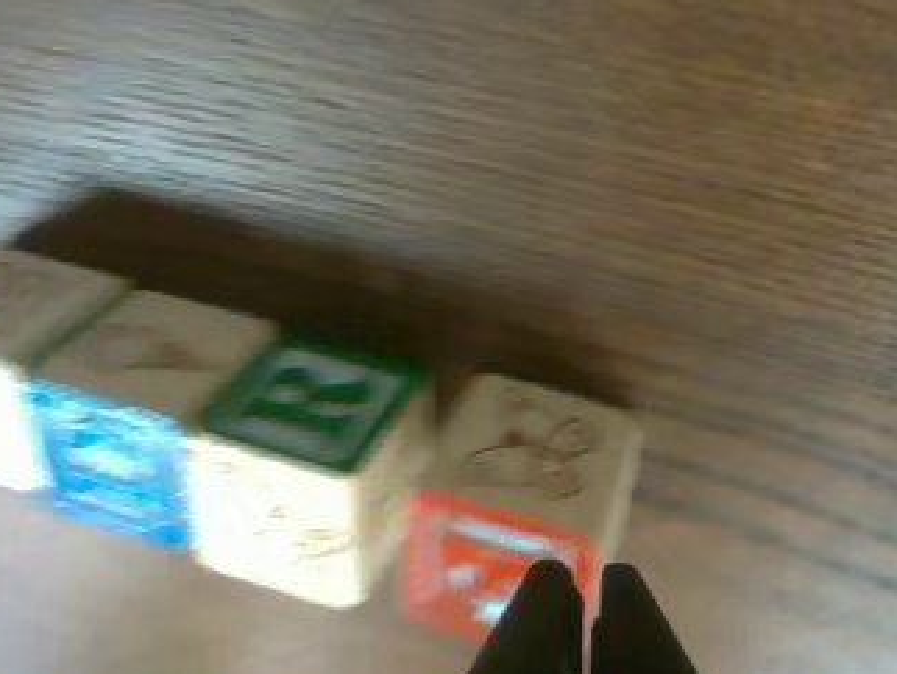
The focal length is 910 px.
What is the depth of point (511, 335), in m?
0.150
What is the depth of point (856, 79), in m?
0.115
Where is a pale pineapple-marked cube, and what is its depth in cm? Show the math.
Position in the image: (313, 447)
Opposite edges: (267, 587), (344, 348)
Apparent size = √((344 − 267)² + (587 − 348)²) = 251 px
Real size ≈ 4.1 cm
Depth = focal length × real size ÷ apparent size = 910 × 4.1 ÷ 251 = 14.9 cm
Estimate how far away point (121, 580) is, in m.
0.216
